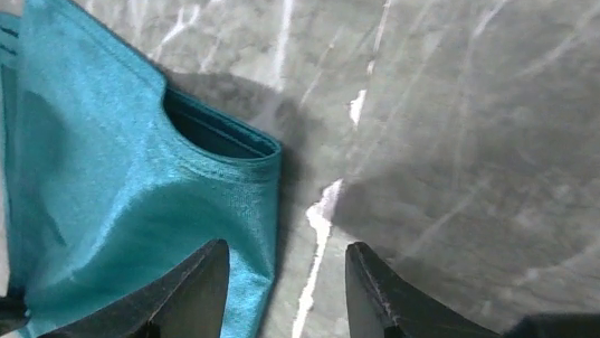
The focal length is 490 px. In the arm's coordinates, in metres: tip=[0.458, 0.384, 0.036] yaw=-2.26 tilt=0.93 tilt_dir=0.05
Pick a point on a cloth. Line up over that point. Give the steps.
Cloth: at (144, 175)
Where the gripper would land: (325, 235)
Gap right in the picture ~ -0.089 m
Gap up in the picture ~ 0.011 m
Picture right, in the arm's axes = (cos(yaw), sin(yaw)) = (cos(-2.26), sin(-2.26)) = (-0.636, -0.772)
Picture up, in the arm's axes = (-sin(yaw), cos(yaw)) = (0.772, -0.636)
Move = gap right * picture right + gap up * picture up = -0.089 * (-0.636, -0.772) + 0.011 * (0.772, -0.636) = (0.065, 0.062) m
Target = tip + move = (0.458, 0.384) + (0.065, 0.062) = (0.523, 0.446) m
Length of the move = sqrt(0.065**2 + 0.062**2) = 0.090 m
Lined up before the move (within 0.02 m)? 0.090 >= 0.02, so no
